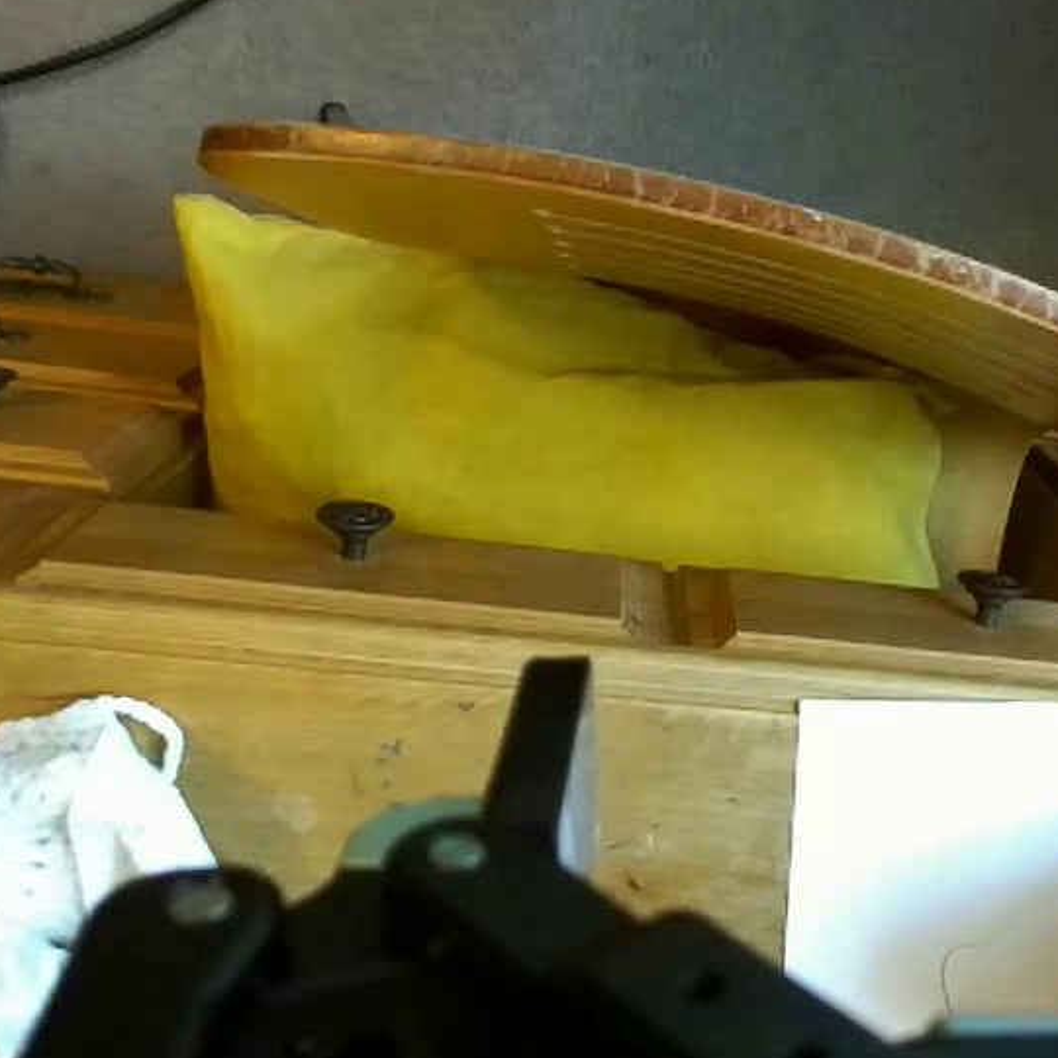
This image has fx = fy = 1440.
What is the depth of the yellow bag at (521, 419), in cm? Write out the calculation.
Physical size ~ 36.7 cm
Opposite edges: (202, 349), (927, 509)
Apparent size = sqrt((927 - 202)**2 + (509 - 349)**2) = 742 px
Distance = focal length * physical size / apparent size = 1440 * 36.7 / 742 = 71.2 cm
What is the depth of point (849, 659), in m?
0.528
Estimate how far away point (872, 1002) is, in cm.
56.0
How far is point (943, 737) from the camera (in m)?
0.521
